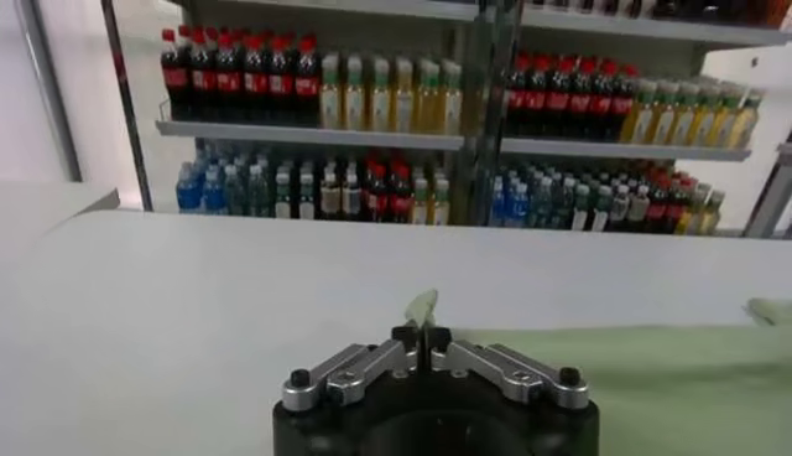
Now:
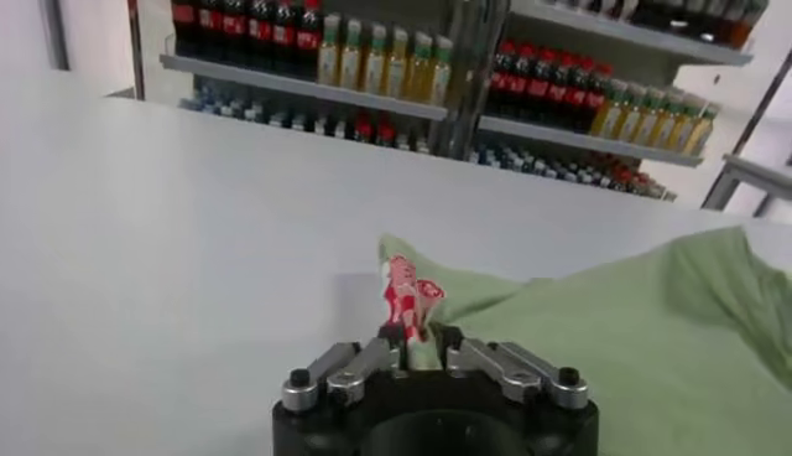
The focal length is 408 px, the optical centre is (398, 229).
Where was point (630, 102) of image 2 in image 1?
[661, 101]
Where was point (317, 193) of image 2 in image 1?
[342, 329]
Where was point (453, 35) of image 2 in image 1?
[459, 57]
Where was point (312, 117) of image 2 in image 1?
[320, 163]
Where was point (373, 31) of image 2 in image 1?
[374, 67]
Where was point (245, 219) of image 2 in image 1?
[249, 410]
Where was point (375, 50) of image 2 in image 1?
[379, 86]
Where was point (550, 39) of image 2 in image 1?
[561, 45]
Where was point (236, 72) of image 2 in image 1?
[237, 130]
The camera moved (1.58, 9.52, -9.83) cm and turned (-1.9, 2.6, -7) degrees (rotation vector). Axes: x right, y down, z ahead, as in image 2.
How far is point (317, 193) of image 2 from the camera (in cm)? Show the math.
In image 1: (342, 329)
Lens distortion: small
With the camera's turn undone = (342, 329) rotated by (1.9, -2.6, 7) degrees = (313, 307)
Shift in y = 307 - 193 = 114 px
Pixels from centre = 307 - 229 = 78 px
Depth = (focal length * move down - pixels from centre * move ahead) / shift = (408 * 9.52 - 78 * (-9.83)) / 114 = (3884.16 - (-766.74)) / 114 = 4650.9 / 114 = 40.8 cm
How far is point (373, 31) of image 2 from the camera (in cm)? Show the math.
In image 1: (374, 67)
Lens distortion: small
With the camera's turn undone = (374, 67) rotated by (1.9, -2.6, 7) degrees = (376, 48)
Shift in y = 48 - 31 = 17 px
Pixels from centre = 48 - 229 = -181 px
Depth = (focal length * move down - pixels from centre * move ahead) / shift = (408 * 9.52 - (-181) * (-9.83)) / 17 = (3884.16 - 1779.23) / 17 = 2104.93 / 17 = 123.8 cm
